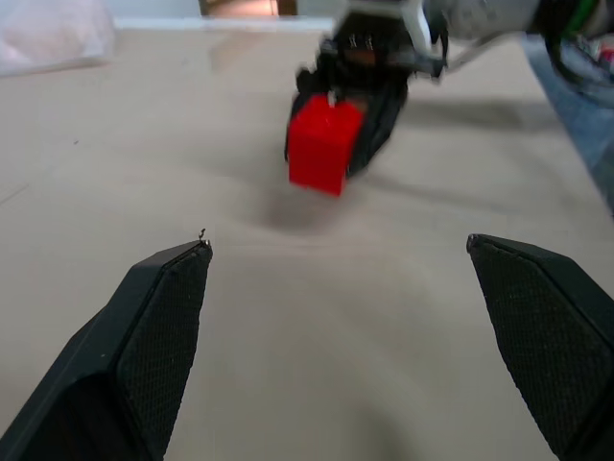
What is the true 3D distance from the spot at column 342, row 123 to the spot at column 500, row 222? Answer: 10.8 centimeters
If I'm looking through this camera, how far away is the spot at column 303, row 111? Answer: 19.4 centimeters
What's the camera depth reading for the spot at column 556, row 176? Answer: 24.8 centimeters
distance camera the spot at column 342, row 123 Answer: 18.8 centimeters
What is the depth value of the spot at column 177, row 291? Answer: 7.7 centimeters
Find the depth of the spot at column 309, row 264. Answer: 19.8 centimeters
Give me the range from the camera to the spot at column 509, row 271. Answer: 8.3 centimeters
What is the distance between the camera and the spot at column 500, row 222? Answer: 21.4 centimeters
